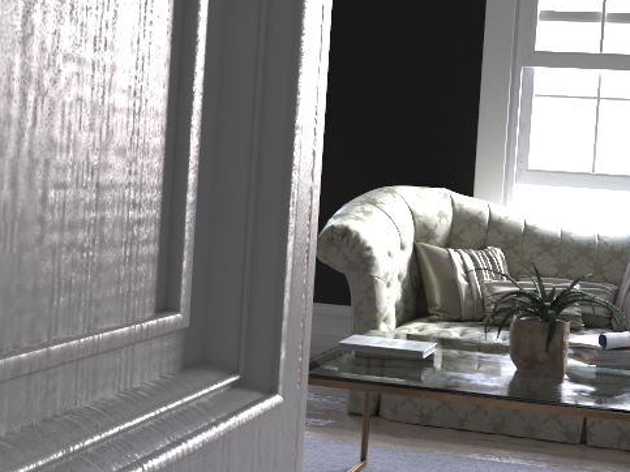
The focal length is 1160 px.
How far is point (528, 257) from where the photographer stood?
6.39m

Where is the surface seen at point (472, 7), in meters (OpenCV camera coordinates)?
(0.99, -1.43, 7.14)

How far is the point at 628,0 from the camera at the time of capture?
6772mm

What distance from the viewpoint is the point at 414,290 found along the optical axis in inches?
246

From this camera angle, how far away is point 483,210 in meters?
6.52

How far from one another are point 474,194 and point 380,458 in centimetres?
254

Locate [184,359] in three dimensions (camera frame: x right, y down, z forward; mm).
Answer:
(-95, 90, 856)

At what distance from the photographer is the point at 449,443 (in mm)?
5264

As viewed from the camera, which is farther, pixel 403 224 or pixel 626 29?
pixel 626 29

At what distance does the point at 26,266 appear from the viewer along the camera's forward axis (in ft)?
2.11

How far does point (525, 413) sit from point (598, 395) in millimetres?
1909

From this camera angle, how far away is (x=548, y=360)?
3805mm

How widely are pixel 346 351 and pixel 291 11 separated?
131 inches

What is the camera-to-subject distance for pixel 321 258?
5.78m

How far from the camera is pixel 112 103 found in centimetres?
72

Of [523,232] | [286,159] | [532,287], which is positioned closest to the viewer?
[286,159]

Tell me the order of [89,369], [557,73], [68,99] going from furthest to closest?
[557,73] > [89,369] > [68,99]

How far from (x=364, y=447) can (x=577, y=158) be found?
9.59 feet

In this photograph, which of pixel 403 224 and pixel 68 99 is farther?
pixel 403 224

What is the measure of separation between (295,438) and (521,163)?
622cm

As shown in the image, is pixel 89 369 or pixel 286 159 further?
pixel 286 159

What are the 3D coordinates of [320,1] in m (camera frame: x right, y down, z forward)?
(0.00, -0.19, 0.96)

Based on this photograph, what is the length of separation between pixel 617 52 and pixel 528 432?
2.56m
